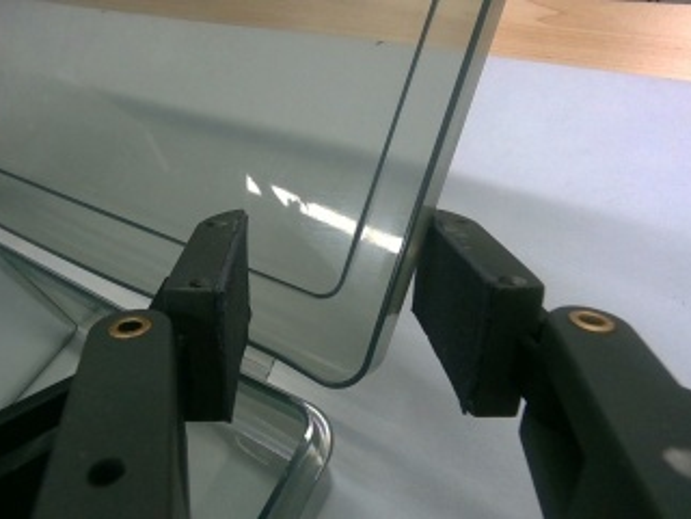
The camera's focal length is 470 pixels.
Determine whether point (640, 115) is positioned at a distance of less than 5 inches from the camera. Nope
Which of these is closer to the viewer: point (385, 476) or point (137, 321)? Point (137, 321)
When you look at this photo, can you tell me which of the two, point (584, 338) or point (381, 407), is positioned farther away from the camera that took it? Point (381, 407)
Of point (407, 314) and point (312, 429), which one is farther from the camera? Point (407, 314)
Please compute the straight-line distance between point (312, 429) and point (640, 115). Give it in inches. Approx. 6.7 inches
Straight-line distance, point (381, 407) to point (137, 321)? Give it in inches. Approx. 2.9 inches
